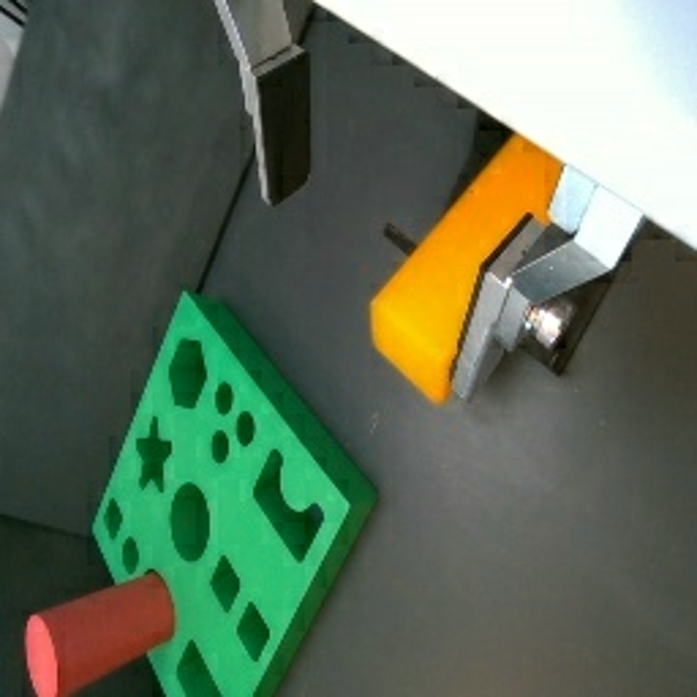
**Question:** Estimate the real-world distance between the surface at <298, 235> and the block at <450, 273>.
**Answer:** 0.210 metres

**Question:** Estimate the real-world distance between the surface at <151, 333> and the surface at <262, 227>.
**Answer:** 0.156 metres

**Question:** Estimate the real-world distance between the surface at <469, 115> and the surface at <387, 333>.
**Answer:** 0.183 metres

**Question:** Estimate the real-world distance between the surface at <96, 186> and the surface at <423, 420>.
**Answer:** 0.354 metres

**Question:** Distance of the surface at <151, 333> from the lens?
**Answer:** 0.467 metres

**Question:** Camera-to-surface at <469, 115> range?
**Answer:** 0.332 metres

**Question:** i need the depth for the surface at <262, 227>
**Answer:** 0.431 metres

